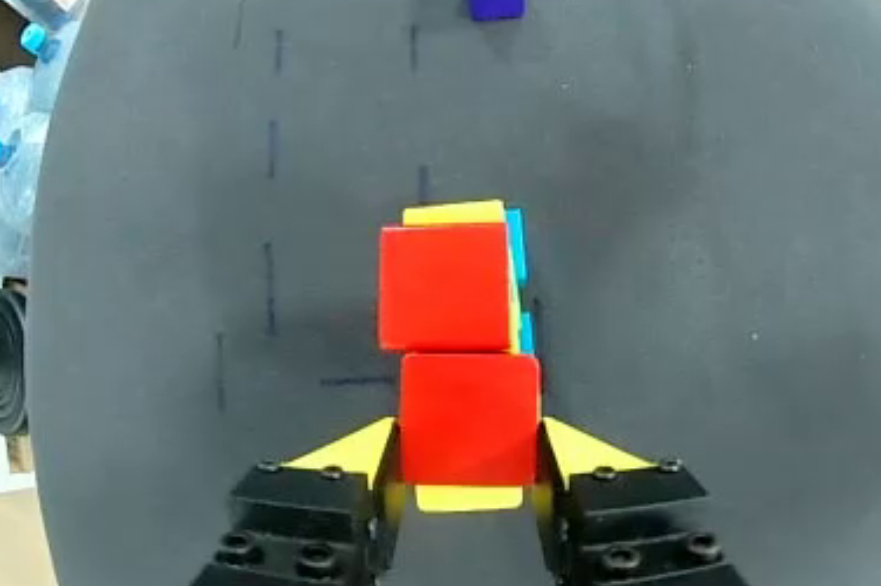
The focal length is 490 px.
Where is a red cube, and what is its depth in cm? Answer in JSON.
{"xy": [469, 411], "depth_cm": 10.1}
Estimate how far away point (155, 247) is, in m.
0.248
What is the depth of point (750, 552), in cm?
18.6
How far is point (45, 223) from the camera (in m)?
0.260
